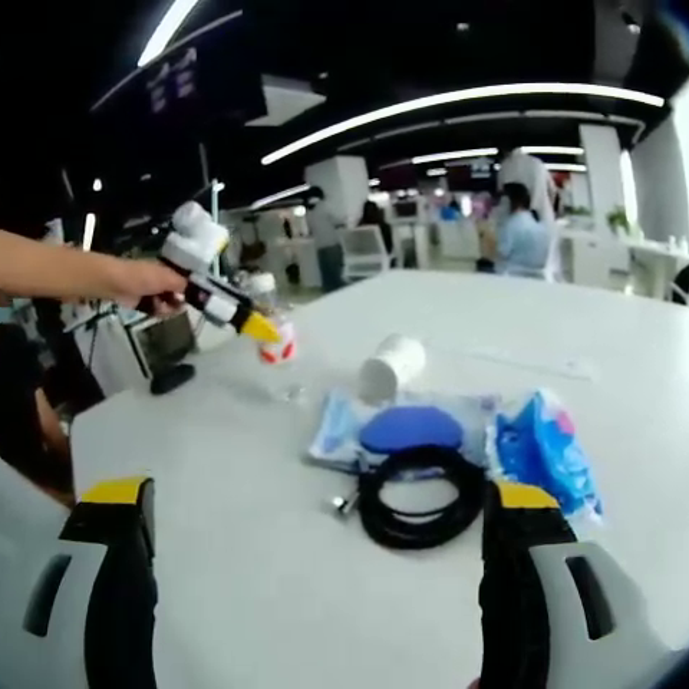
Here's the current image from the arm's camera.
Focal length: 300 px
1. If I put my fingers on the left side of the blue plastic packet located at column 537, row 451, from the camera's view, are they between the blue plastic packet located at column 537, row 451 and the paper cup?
yes
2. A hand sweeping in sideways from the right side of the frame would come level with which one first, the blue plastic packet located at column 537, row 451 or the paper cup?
the blue plastic packet
